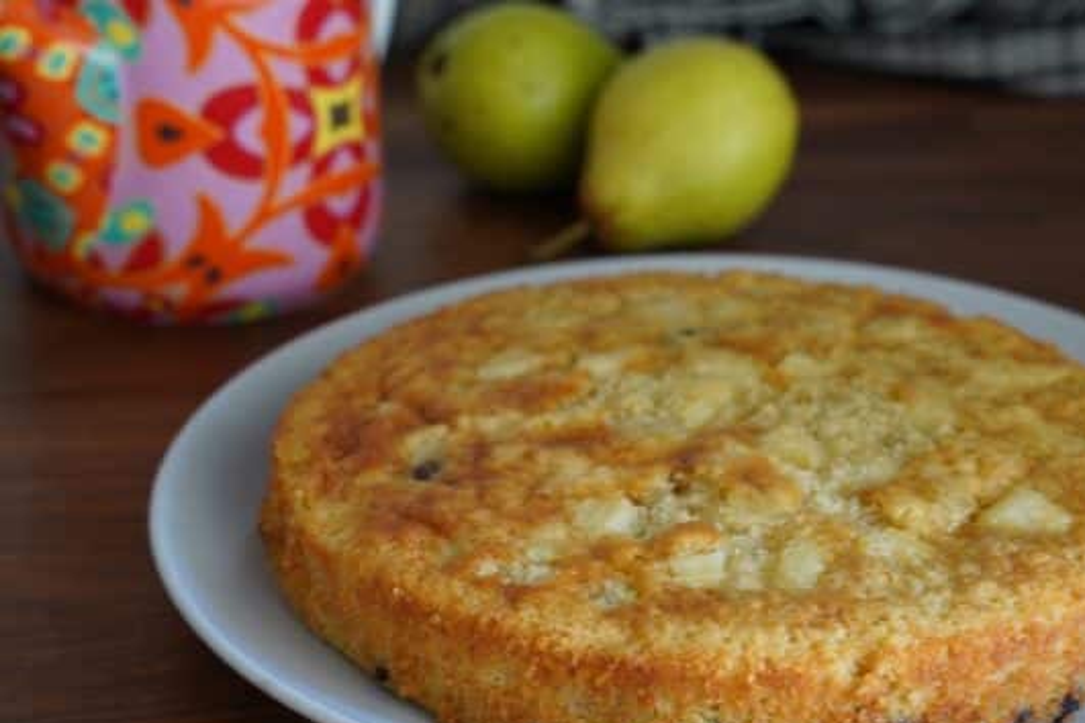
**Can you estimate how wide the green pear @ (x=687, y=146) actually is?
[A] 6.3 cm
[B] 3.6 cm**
A

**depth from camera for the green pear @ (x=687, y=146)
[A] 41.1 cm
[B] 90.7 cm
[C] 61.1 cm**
B

